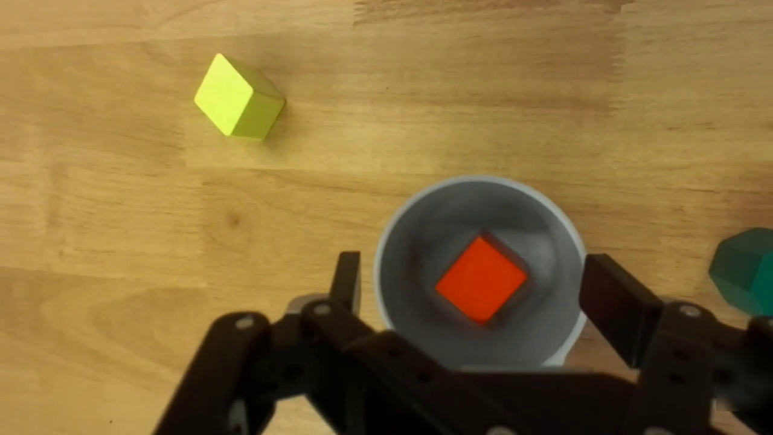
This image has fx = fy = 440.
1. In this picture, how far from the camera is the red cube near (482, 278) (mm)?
Close to 199 millimeters.
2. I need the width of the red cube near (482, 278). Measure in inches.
About 1.1 inches across.
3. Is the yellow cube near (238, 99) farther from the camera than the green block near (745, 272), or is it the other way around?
The yellow cube is farther.
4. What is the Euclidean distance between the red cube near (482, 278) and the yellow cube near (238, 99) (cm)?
Roughly 14.9 centimeters in a straight line.
